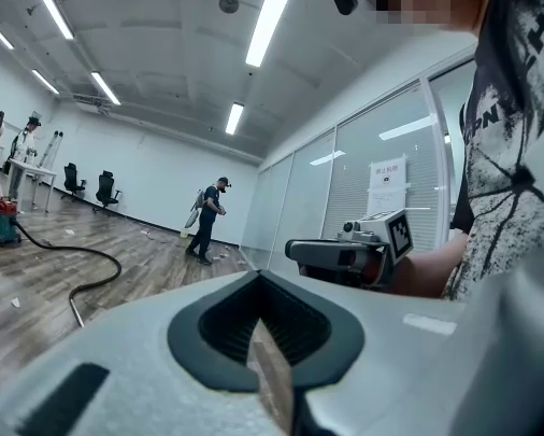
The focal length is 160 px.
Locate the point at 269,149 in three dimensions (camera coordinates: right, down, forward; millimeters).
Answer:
(-53, -1926, 4315)

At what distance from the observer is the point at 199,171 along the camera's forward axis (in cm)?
433.3

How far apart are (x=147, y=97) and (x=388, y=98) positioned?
5.596 m

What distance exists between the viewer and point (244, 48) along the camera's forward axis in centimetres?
188.3

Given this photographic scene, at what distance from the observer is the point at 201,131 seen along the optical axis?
3966 millimetres

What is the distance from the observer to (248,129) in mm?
4203

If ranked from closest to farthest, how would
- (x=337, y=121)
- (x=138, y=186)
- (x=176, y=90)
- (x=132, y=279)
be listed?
(x=132, y=279), (x=337, y=121), (x=176, y=90), (x=138, y=186)

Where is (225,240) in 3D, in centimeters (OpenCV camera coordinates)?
(-137.9, 69.4, 475.7)

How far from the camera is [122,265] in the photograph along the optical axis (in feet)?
5.143

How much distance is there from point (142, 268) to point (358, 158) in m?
2.829

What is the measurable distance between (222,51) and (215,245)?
4.517 m

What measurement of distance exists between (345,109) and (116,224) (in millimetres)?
4815

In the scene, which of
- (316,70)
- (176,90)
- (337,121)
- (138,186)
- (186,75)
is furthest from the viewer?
(138,186)

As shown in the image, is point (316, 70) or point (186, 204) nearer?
point (316, 70)

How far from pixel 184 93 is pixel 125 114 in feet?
6.436

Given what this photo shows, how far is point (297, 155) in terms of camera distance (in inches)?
105.50

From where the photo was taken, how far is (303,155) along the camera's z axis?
2.464m

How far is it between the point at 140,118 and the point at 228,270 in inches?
183.66

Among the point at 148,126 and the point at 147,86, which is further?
the point at 148,126

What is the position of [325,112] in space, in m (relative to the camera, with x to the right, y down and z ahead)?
(0.805, -1.497, 2.033)

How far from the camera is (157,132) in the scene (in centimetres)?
373.0

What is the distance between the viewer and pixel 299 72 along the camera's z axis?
2176mm

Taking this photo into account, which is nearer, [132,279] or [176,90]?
[132,279]
